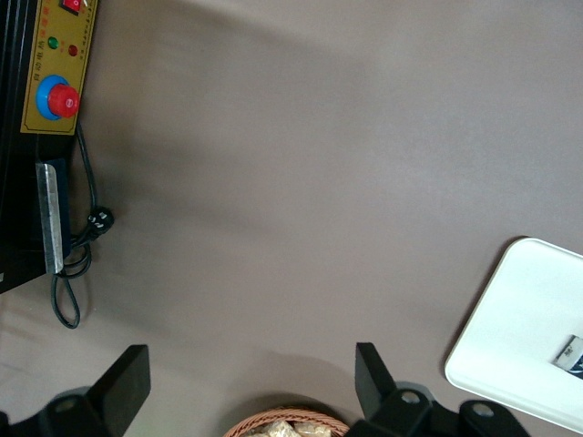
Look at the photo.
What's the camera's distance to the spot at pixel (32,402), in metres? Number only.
0.630
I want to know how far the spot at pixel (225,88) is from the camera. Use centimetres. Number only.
48.5
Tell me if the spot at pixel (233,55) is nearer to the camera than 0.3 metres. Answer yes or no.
No.
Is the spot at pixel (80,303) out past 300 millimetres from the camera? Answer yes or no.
Yes.
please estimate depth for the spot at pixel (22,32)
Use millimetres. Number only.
364
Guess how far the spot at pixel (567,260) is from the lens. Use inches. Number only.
19.6
